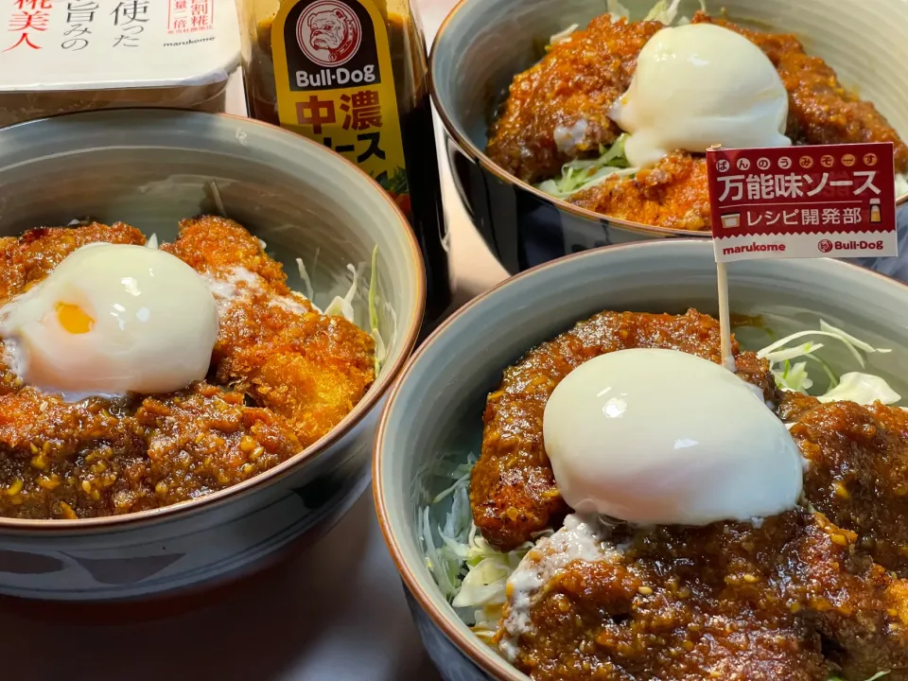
The poached egg at (668, 442) sits 27 centimeters from the camera.
The fried pork cutlet at (524, 401) sits 30 centimeters from the camera.
The surface at (15, 373) sits 31 centimeters from the camera.
The surface at (105, 158) sits 37 centimeters from the camera.
The surface at (699, 578) sits 27 centimeters from the camera.
The surface at (228, 528) sits 28 centimeters from the camera.
Measured point to point, the surface at (15, 373) and the fried pork cutlet at (524, 401) are 12 centimeters apart.
